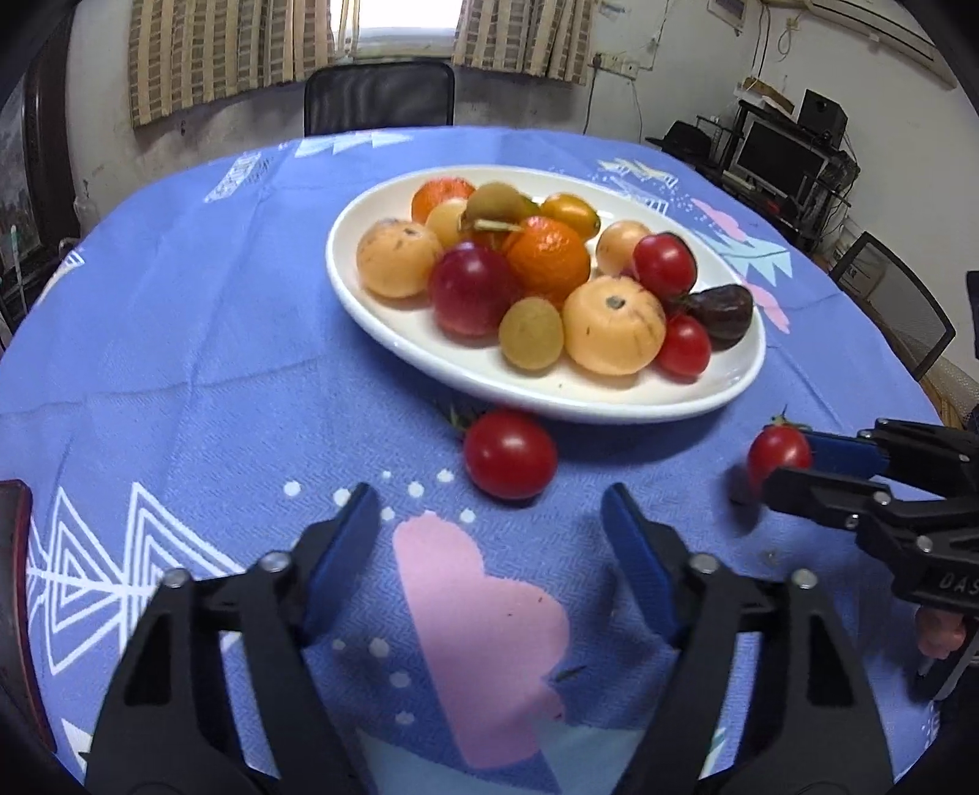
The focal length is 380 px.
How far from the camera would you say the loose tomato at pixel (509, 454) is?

The range from the camera to the loose tomato at pixel (509, 454) is 11.7 cm.

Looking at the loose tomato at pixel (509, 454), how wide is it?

In reality, the loose tomato at pixel (509, 454) is 3.2 cm wide.

